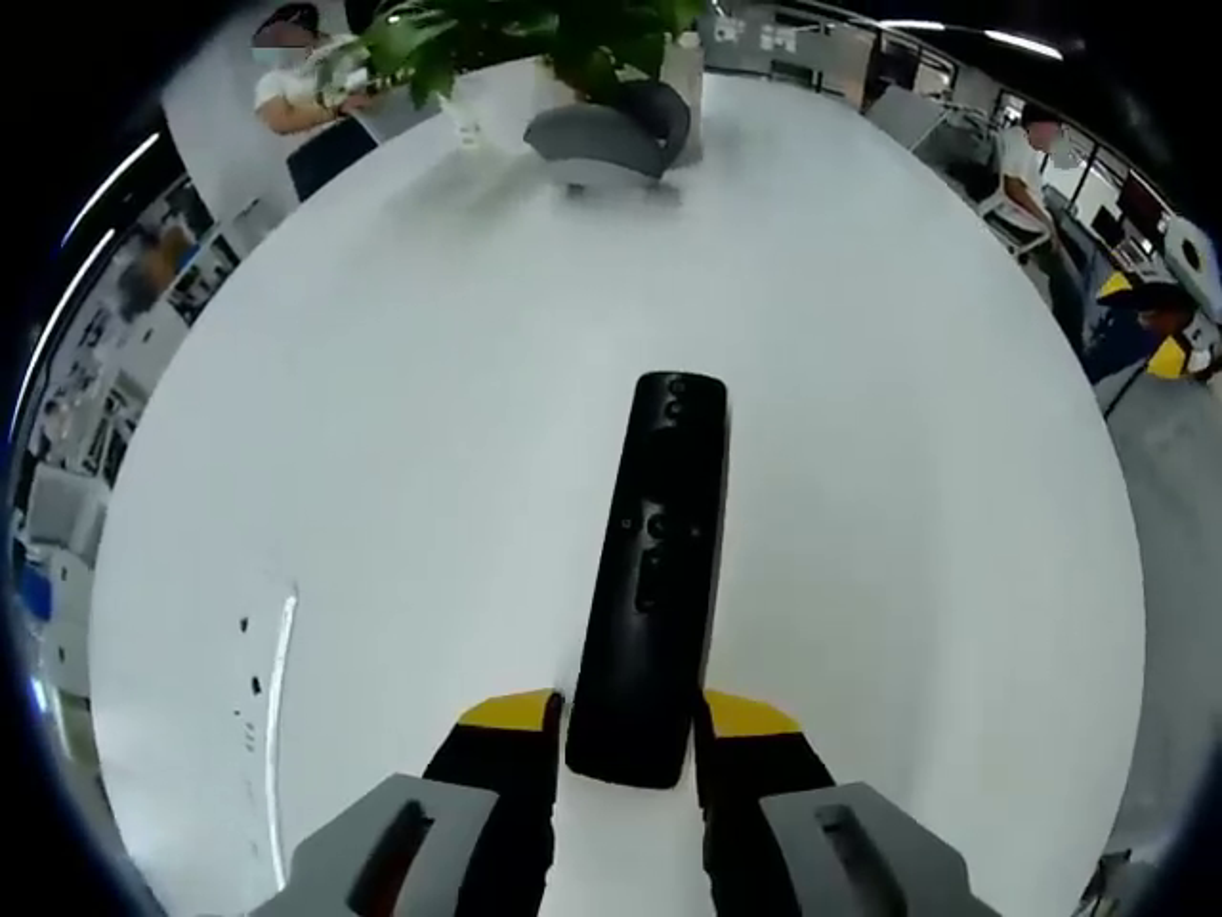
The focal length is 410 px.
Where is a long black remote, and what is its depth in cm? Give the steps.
Position in the image: (652, 612)
Endpoints: (600, 568), (715, 590)
Size in the image = sqrt((715 - 600)**2 + (590 - 568)**2) = 117 px
Real size ~ 3.9 cm
Distance = focal length * real size / size in the image = 410 * 3.9 / 117 = 13.7 cm
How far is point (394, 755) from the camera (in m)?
0.114
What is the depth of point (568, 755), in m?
0.109
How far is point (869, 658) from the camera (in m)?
0.125
